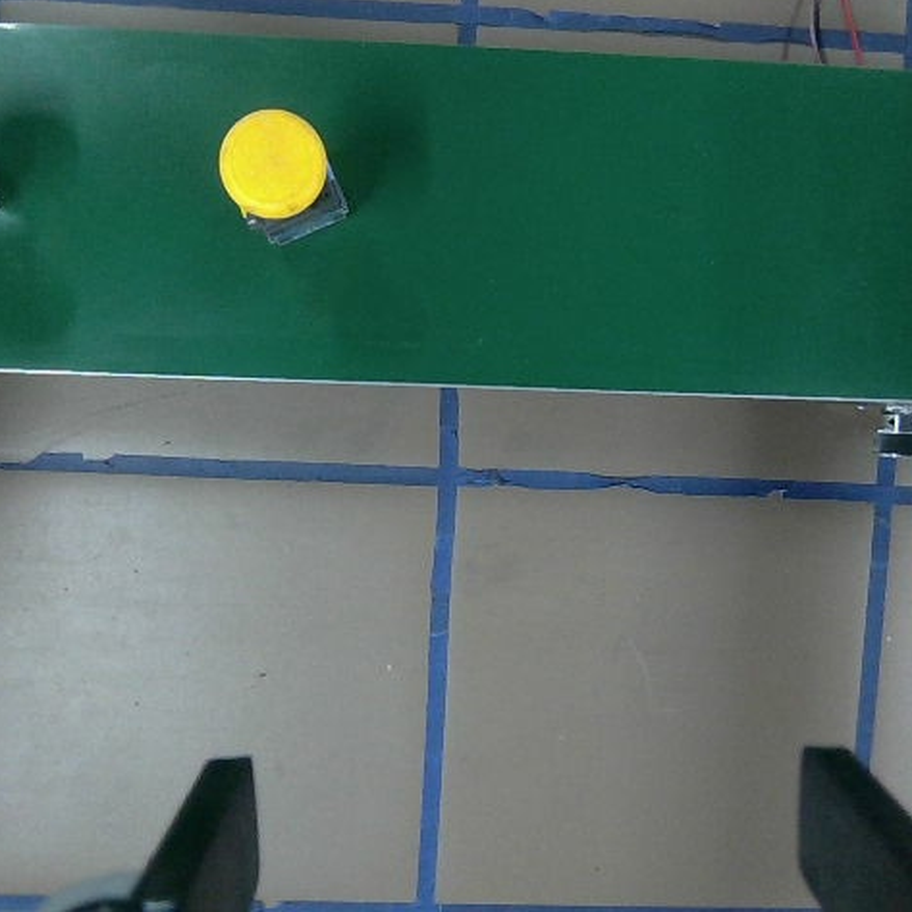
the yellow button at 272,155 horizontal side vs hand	Left.
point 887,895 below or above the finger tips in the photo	Below.
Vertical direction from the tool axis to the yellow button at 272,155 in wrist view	Up.
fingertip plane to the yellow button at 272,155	19 centimeters.
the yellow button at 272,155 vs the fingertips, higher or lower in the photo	Higher.
